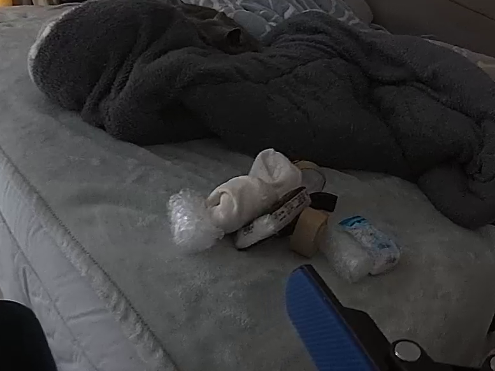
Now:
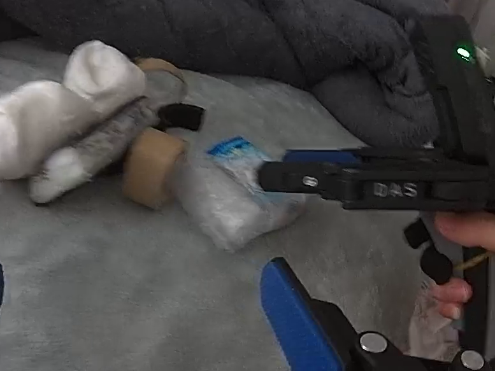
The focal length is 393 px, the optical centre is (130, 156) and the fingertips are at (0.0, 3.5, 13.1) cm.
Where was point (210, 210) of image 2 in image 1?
[340, 256]
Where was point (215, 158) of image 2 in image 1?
[344, 227]
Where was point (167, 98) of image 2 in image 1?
[313, 188]
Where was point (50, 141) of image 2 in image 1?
[255, 210]
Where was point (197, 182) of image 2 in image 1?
[333, 240]
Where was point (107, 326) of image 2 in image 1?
[282, 315]
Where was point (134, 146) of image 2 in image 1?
[300, 217]
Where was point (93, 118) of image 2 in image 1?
[276, 198]
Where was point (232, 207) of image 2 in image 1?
[353, 254]
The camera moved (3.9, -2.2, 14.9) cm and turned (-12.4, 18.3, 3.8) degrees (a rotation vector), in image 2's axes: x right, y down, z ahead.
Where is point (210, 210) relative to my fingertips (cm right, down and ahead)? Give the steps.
In image 1: (340, 256)
Lens distortion: too large to triangulate
Estimated depth ≈ 20.8 cm
Right of the camera = (x − centre x) × depth / focal length = (210 − 130) × 20.8 / 393 = 4.2 cm
Down from the camera = (y − centre y) × depth / focal length = (210 − 156) × 20.8 / 393 = 2.9 cm
From the fingertips = (right, down, depth) − fingertips = (4.2, 2.9, 20.8) − (0.0, 3.5, 13.1) = (4.2, -0.6, 7.7) cm
Between the fingers? no
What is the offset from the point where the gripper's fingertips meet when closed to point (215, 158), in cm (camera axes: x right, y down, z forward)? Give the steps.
In image 1: (344, 227)
Lens distortion: too large to triangulate
Estimated depth ≈ 25.5 cm
Right of the camera = (x − centre x) × depth / focal length = (215 − 130) × 25.5 / 393 = 5.5 cm
Down from the camera = (y − centre y) × depth / focal length = (158 − 156) × 25.5 / 393 = 0.1 cm
From the fingertips = (right, down, depth) − fingertips = (5.5, 0.1, 25.5) − (0.0, 3.5, 13.1) = (5.5, -3.4, 12.4) cm
Between the fingers? no
